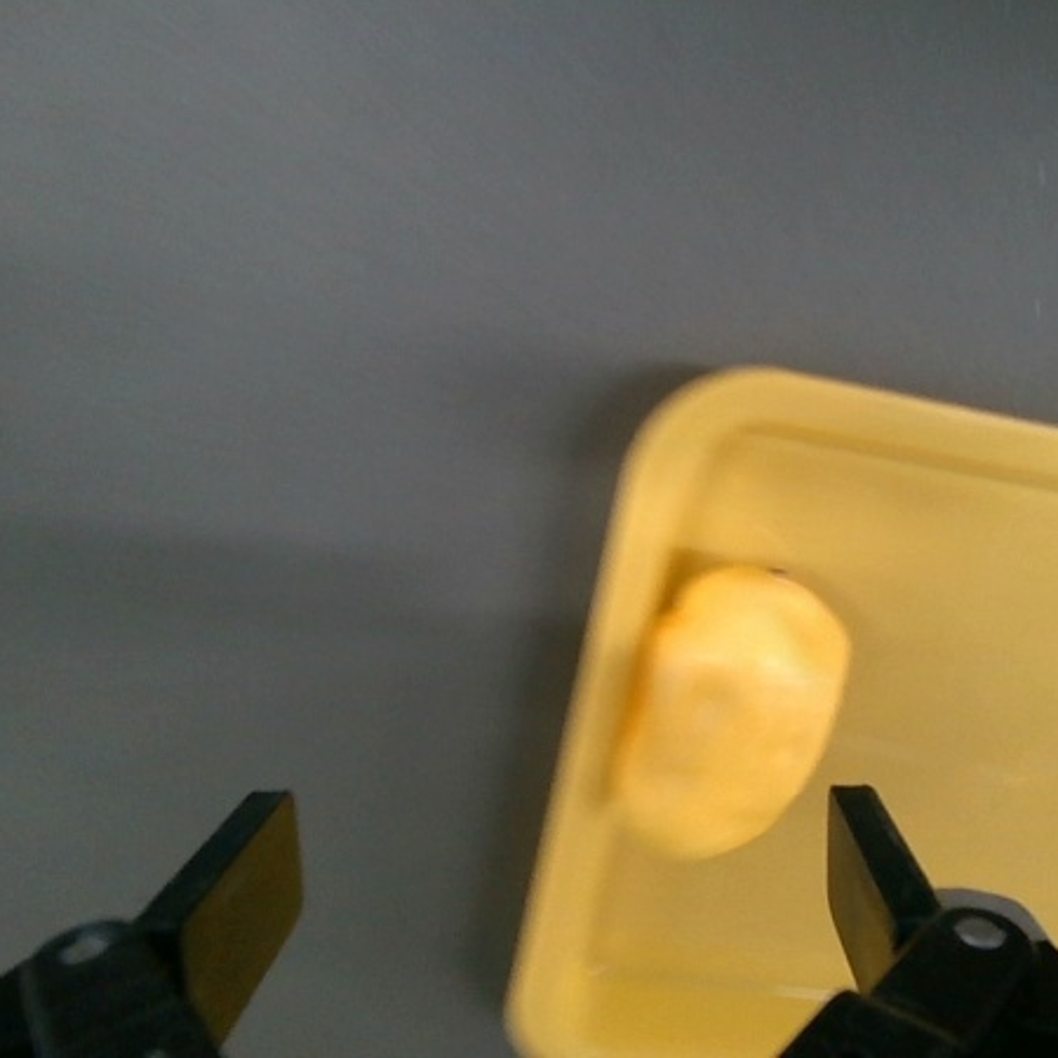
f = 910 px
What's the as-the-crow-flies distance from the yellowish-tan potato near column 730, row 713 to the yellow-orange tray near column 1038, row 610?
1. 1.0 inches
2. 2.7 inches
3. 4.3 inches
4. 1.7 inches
3
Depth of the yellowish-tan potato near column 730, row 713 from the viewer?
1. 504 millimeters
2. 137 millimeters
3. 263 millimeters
3
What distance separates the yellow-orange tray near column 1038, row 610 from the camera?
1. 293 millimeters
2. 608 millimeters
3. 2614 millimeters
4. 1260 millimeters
1
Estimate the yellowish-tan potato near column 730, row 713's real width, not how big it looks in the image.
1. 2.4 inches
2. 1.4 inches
1
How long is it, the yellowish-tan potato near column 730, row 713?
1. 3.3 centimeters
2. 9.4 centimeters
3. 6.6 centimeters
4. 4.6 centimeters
2
